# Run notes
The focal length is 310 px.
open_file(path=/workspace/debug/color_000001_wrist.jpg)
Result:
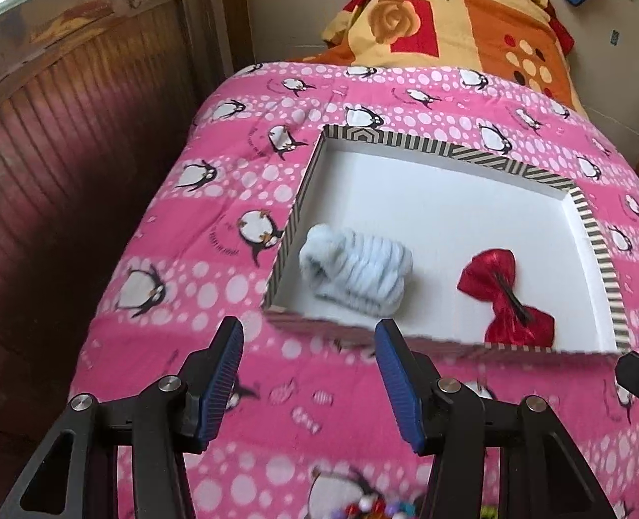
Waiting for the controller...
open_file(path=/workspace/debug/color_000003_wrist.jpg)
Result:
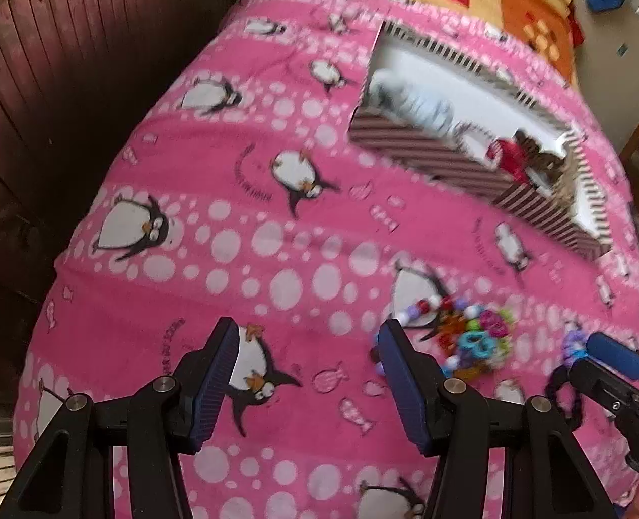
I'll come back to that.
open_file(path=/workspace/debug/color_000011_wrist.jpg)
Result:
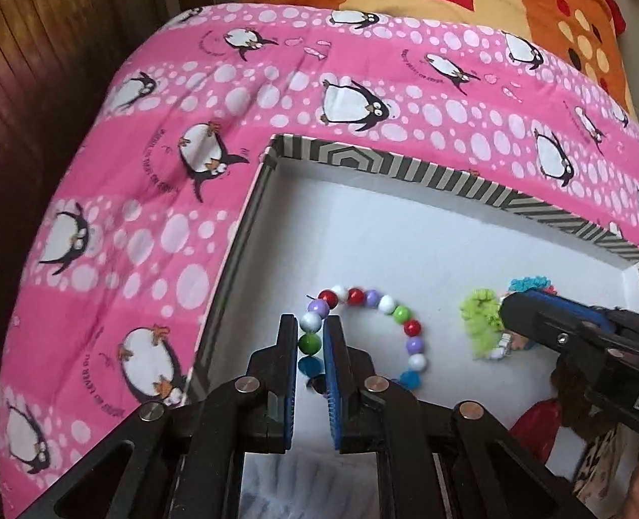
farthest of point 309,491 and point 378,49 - point 378,49
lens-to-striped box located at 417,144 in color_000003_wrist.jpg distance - 221 millimeters
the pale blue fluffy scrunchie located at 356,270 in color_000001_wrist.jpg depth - 214 millimeters
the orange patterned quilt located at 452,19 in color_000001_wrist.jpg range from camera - 422 millimeters
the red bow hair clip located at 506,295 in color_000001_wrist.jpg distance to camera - 220 millimeters
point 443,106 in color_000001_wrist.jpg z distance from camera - 391 millimeters
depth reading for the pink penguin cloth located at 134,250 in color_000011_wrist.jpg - 160 millimeters
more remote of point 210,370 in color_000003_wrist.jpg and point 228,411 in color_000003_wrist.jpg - point 228,411 in color_000003_wrist.jpg
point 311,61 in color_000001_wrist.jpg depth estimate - 529 millimeters
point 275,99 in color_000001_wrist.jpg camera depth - 392 millimeters
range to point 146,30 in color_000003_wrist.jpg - 286 millimeters
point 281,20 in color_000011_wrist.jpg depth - 244 millimeters
